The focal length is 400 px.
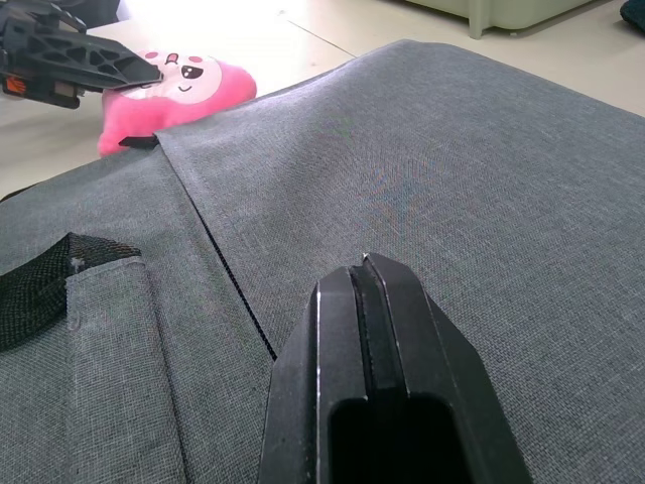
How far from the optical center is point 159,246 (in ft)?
0.461

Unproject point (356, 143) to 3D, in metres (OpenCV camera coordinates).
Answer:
(0.014, -0.042, 0.171)

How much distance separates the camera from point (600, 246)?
0.386 ft

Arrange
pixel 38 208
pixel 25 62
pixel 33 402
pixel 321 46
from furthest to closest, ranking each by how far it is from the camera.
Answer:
pixel 321 46 > pixel 25 62 > pixel 38 208 > pixel 33 402

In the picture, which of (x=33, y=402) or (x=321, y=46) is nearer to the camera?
(x=33, y=402)

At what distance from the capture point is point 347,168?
0.159m

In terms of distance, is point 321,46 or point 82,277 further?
point 321,46

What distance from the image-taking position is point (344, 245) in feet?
0.418

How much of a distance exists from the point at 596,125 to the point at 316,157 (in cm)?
12.3

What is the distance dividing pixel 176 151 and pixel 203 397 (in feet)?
0.453

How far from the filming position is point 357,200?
0.145 m

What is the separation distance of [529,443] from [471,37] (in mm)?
373

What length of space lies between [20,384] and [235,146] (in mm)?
123

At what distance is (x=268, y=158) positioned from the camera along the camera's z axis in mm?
171

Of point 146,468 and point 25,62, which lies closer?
point 146,468

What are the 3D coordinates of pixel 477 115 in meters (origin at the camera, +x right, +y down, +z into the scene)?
(0.071, -0.057, 0.181)

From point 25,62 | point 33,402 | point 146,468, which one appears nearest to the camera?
point 146,468

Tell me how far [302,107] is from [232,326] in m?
0.133

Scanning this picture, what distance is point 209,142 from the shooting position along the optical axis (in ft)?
0.648

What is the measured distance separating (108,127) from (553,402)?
252mm

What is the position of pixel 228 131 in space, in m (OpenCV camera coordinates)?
(-0.050, -0.057, 0.207)

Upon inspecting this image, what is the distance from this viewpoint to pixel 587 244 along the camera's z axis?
11.9 centimetres

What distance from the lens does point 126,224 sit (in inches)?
6.13
